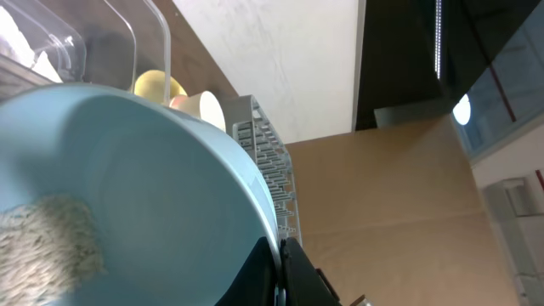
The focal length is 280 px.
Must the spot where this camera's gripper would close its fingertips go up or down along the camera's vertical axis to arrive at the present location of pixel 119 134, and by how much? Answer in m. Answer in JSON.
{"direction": "up", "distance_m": 0.042}

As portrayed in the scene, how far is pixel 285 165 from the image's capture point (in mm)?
963

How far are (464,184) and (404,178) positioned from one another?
0.212 metres

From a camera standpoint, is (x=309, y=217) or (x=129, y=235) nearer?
(x=129, y=235)

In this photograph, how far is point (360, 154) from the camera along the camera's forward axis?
3.767 feet

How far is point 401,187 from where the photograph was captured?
3.522 ft

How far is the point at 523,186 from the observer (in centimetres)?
213.1

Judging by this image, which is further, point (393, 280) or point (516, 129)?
point (516, 129)

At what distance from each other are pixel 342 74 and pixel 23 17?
718mm

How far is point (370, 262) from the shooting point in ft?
3.357

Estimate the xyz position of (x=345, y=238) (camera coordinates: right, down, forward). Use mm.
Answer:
(276, 328, 1066)

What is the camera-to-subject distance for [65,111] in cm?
9.9

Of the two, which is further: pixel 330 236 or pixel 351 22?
pixel 330 236

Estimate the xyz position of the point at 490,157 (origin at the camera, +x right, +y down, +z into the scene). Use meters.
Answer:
(1.655, 0.031, 2.084)

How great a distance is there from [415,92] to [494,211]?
1929 mm

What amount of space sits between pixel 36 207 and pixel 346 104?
0.954 meters

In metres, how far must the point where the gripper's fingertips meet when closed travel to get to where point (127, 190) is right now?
0.079

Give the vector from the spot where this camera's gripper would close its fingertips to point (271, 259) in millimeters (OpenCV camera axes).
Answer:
(0, -4, -19)

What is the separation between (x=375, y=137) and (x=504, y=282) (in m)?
0.651

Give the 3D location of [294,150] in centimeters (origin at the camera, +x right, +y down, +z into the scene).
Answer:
(9.1, -1.2, 122.5)

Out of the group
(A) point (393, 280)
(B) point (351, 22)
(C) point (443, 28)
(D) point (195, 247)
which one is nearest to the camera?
(D) point (195, 247)

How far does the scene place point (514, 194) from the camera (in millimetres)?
2171

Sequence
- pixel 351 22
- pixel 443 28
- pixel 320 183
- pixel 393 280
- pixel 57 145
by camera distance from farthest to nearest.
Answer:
pixel 320 183
pixel 393 280
pixel 443 28
pixel 351 22
pixel 57 145

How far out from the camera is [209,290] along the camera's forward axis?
0.133m

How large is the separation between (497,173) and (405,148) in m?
1.657

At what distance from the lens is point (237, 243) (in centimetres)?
12.2

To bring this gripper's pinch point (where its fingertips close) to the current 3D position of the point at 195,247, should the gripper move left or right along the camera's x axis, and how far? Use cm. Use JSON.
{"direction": "left", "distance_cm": 3.7}
